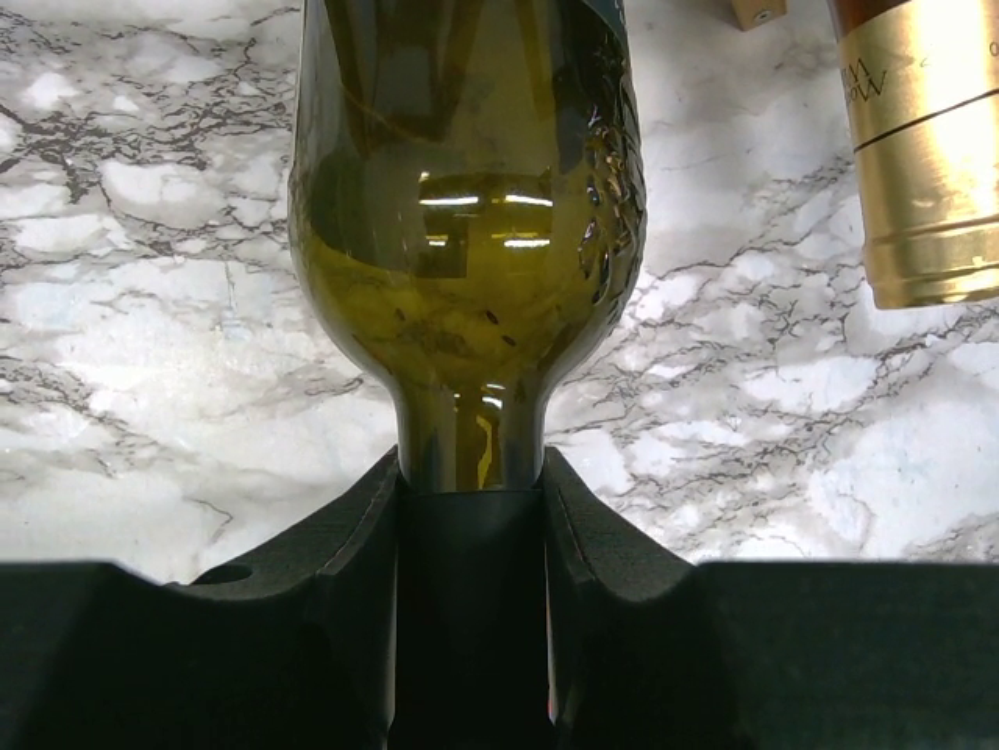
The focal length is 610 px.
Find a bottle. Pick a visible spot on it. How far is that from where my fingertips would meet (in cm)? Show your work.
Where the fingertips would meet: pixel (477, 460), depth: about 14.9 cm
Bottle: pixel (465, 191), depth: about 10.1 cm
Forward = object depth - fingertip depth = 10.1 - 14.9 = -4.8 cm
Right of the fingertips: about 0.0 cm
Down from the fingertips: about -5.0 cm
Total distance = sqrt(forward^2 + right^2 + down^2) = sqrt((-4.8)^2 + 0.0^2 + (-5.0)^2) = 6.9 cm
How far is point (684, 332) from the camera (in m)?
0.27
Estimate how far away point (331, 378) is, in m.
0.23
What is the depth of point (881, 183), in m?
0.14
